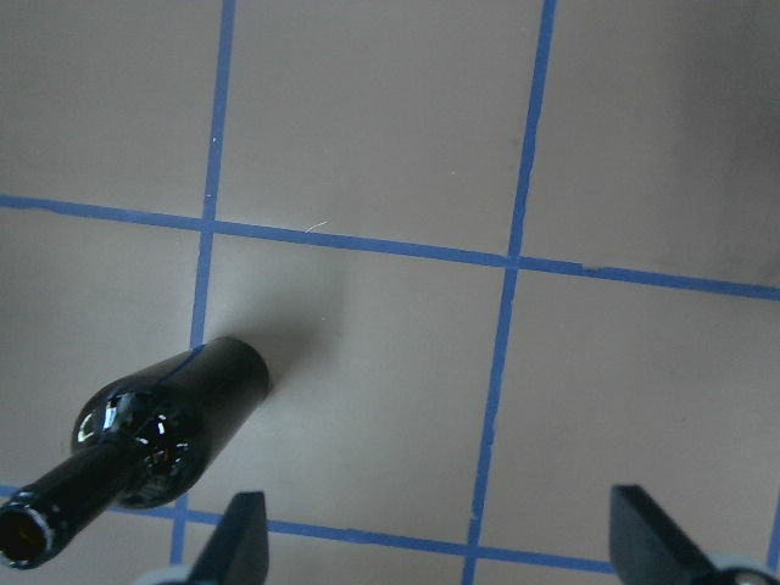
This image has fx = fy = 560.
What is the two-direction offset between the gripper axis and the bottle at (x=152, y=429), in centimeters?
You'd move 13.5 centimeters left and 2.3 centimeters down.
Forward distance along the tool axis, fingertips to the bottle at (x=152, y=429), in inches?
The bottle at (x=152, y=429): 5.0 inches.
